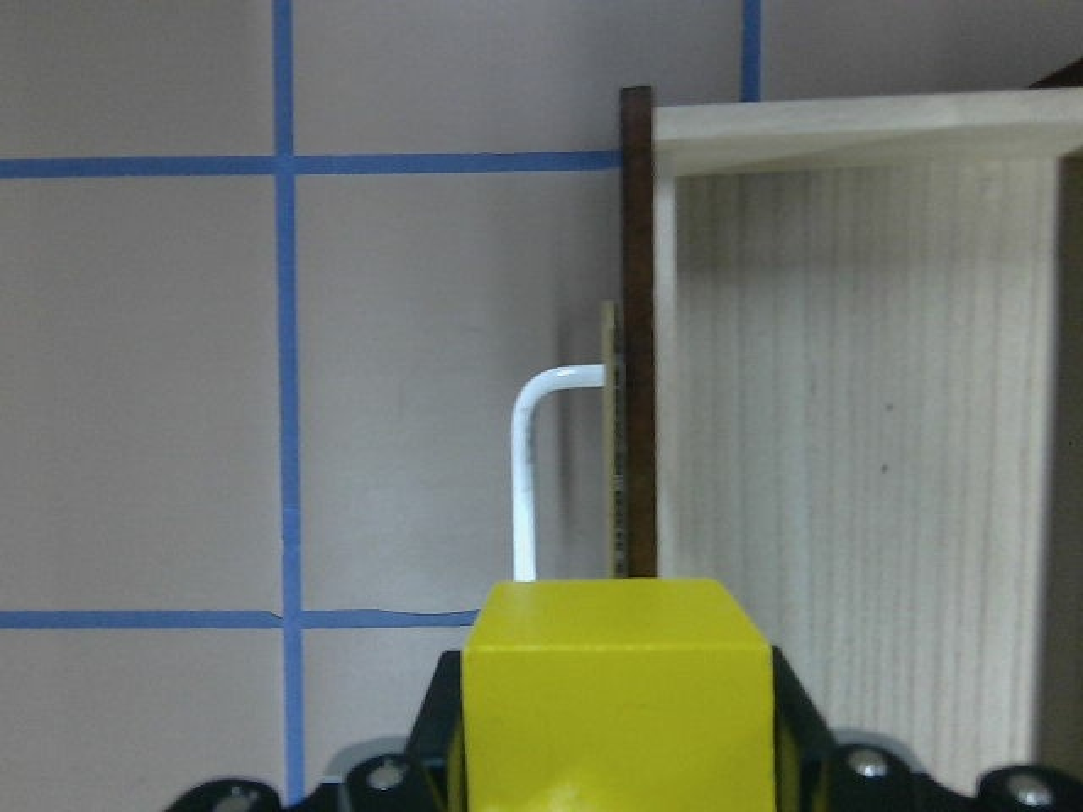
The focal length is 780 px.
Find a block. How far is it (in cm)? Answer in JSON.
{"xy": [618, 694], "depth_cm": 12.5}
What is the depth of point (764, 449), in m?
0.291
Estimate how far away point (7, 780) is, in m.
0.428
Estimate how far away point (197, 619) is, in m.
0.422
